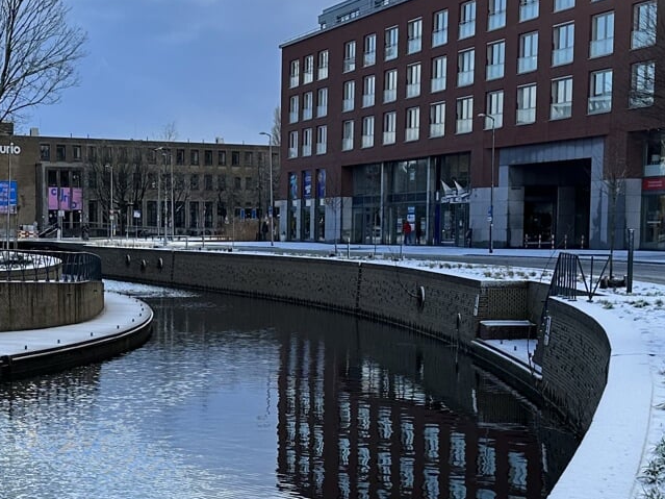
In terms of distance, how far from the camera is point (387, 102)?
77731 mm

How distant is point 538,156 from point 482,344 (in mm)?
37906

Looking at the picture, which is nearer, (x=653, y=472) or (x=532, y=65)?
(x=653, y=472)

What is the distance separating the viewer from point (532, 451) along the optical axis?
1631cm

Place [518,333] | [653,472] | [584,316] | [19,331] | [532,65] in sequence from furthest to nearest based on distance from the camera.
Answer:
[532,65] → [518,333] → [19,331] → [584,316] → [653,472]

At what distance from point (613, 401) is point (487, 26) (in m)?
58.6

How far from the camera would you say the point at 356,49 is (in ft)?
266

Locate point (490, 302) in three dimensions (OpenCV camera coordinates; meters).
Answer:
(4.26, 1.49, 29.85)

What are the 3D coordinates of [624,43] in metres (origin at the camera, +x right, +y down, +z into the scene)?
(15.35, -11.36, 58.35)

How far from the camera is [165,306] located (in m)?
40.1

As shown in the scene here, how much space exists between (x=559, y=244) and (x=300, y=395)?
45.9 metres

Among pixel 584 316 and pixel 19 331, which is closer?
pixel 584 316

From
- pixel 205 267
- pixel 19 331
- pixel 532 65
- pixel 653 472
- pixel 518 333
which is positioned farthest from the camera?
pixel 532 65

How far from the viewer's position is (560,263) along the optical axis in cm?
3039

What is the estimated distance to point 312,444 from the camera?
16.0 meters

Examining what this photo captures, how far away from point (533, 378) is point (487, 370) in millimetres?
2858

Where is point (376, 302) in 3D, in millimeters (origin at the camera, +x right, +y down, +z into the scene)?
(1419, 1992, 38646)

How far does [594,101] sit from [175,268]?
25.7 meters

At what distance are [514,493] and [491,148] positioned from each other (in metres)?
54.9

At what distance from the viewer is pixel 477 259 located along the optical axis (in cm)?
4650

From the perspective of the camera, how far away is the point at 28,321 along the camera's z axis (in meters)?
25.4

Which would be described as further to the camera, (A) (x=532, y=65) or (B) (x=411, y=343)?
(A) (x=532, y=65)

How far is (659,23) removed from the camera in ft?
169
